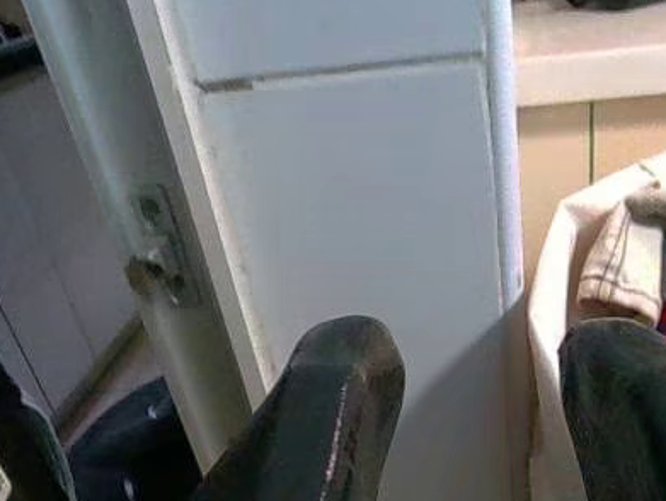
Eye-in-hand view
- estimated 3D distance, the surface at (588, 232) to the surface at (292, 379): 34.2 centimeters.
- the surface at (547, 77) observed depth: 49.5 centimeters.
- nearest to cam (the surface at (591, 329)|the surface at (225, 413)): The surface at (591, 329).
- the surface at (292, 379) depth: 7.9 centimeters.
